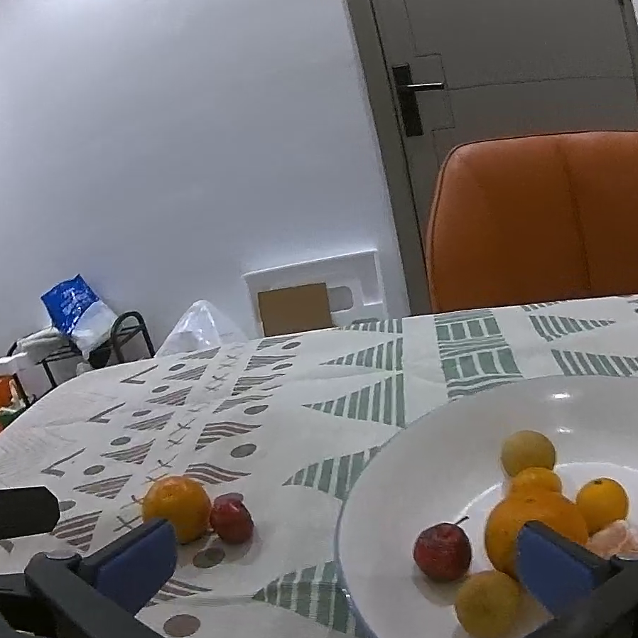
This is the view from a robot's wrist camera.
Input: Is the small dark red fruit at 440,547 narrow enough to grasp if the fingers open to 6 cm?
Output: Yes
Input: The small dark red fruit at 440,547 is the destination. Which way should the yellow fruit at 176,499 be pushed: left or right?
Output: Right
